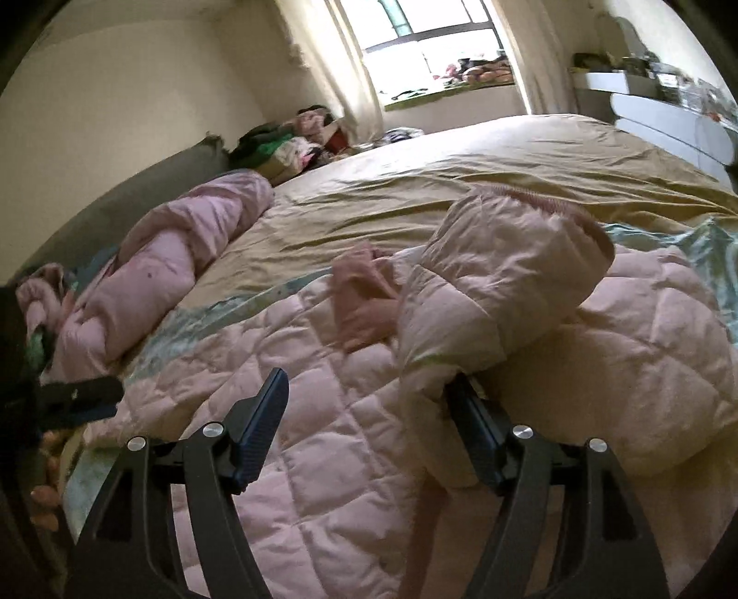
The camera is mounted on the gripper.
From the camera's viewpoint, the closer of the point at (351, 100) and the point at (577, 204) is the point at (577, 204).
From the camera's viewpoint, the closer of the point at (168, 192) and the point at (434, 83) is the point at (168, 192).
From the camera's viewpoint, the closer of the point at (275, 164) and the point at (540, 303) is the point at (540, 303).
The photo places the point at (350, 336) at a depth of 0.28 m.
